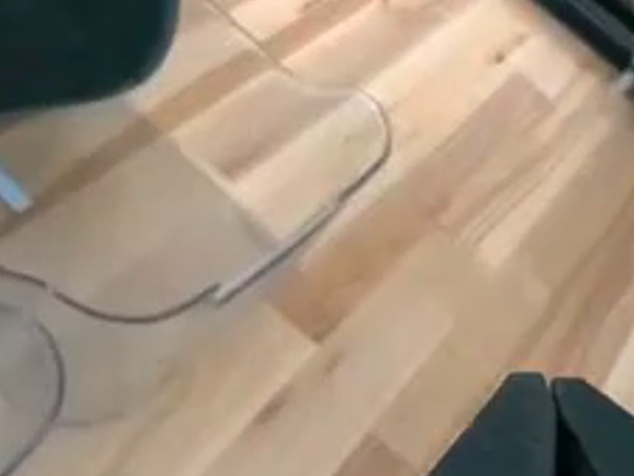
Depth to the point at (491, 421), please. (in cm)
I'd say 8.7 cm.

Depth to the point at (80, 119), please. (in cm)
I'd say 49.2 cm.

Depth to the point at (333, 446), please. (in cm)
I'd say 43.0 cm.

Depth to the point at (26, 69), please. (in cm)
I'd say 46.7 cm.

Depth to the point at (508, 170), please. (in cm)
I'd say 58.3 cm.

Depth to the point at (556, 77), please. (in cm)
I'd say 66.1 cm.

